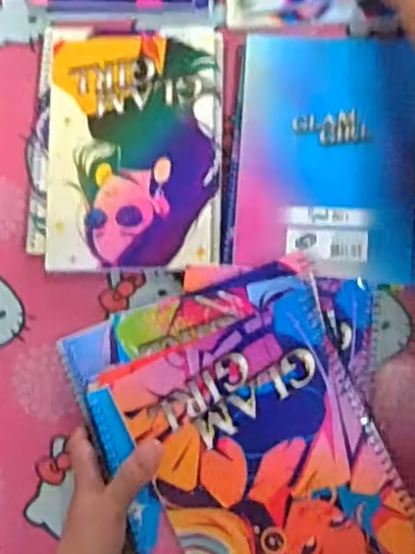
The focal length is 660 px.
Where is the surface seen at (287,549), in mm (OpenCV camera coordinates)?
(52, 174, 423)

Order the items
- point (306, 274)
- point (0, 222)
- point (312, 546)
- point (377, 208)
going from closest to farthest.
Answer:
point (312, 546) → point (306, 274) → point (377, 208) → point (0, 222)

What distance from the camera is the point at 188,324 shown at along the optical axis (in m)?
0.476

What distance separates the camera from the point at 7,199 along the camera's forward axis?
0.572 metres

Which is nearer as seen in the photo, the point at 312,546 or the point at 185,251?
the point at 312,546

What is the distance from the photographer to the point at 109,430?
0.450 metres

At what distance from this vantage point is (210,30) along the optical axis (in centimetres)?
55.1

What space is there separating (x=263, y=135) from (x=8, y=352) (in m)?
0.281

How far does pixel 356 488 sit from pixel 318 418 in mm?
50

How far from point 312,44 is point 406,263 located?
194 mm

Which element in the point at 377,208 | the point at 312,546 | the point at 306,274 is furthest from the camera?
the point at 377,208

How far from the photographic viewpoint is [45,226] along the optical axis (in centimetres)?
55.5

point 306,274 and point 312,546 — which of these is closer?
point 312,546

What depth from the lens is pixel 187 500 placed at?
1.425 feet

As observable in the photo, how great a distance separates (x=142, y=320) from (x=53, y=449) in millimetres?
154

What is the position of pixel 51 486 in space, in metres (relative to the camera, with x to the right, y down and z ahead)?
(-0.128, 0.172, 0.547)

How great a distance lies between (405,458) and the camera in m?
0.508

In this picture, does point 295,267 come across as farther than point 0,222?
No

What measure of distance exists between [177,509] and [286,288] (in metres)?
0.167

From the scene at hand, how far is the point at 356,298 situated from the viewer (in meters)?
0.497

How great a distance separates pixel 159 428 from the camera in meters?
0.439

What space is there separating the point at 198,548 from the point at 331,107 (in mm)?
344

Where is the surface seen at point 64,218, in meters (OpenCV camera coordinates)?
(-0.119, -0.049, 0.550)
